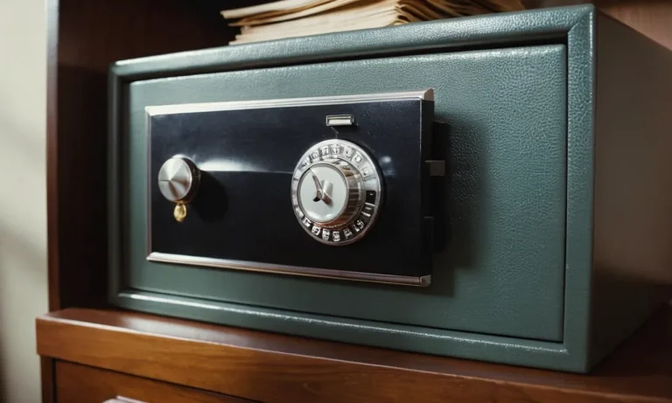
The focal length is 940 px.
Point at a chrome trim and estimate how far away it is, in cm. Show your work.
Location: (289, 101)
Edge pixels: (144, 109), (433, 93)
Apparent size = √((433 − 144)² + (109 − 93)²) = 289 px
Physical size ≈ 21.5 cm
Distance from the camera = focal length × physical size / apparent size = 940 × 21.5 / 289 = 69.9 cm
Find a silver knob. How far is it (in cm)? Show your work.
Location: (178, 179)
Edge pixels: (178, 156), (178, 202)
Apparent size = 202 − 156 = 46 px
Physical size ≈ 3.4 cm
Distance from the camera = focal length × physical size / apparent size = 940 × 3.4 / 46 = 69.5 cm
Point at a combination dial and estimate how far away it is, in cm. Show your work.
Location: (336, 191)
Edge pixels: (335, 140), (338, 245)
Apparent size = √((338 − 335)² + (245 − 140)²) = 105 px
Physical size ≈ 7.1 cm
Distance from the camera = focal length × physical size / apparent size = 940 × 7.1 / 105 = 63.6 cm
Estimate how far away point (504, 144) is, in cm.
61.7
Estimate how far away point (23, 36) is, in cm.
80.4
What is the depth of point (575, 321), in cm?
59.7
